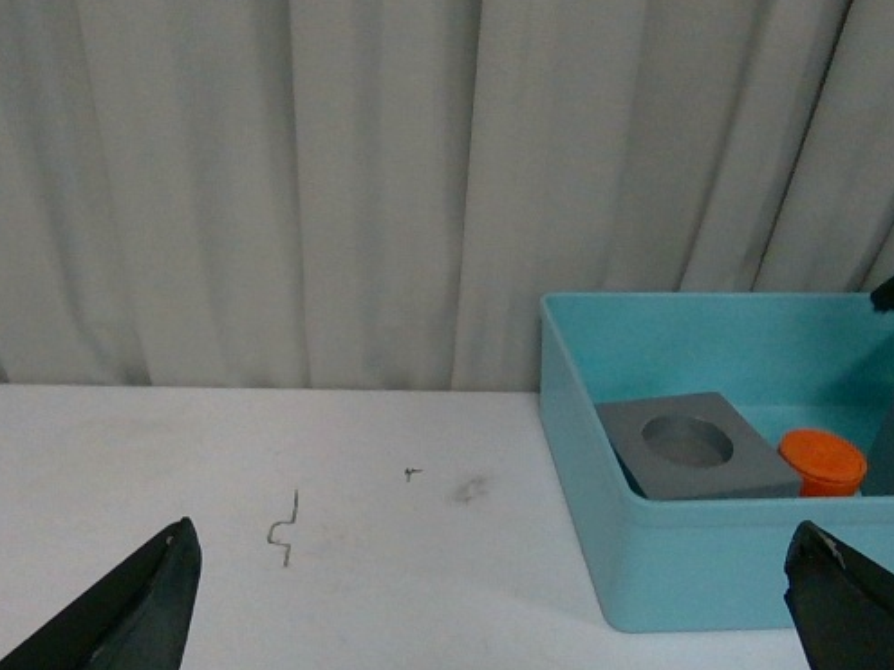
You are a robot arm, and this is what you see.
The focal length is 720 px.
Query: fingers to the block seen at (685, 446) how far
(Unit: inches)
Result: 14.1
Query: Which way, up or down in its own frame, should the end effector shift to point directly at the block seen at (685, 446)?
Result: down
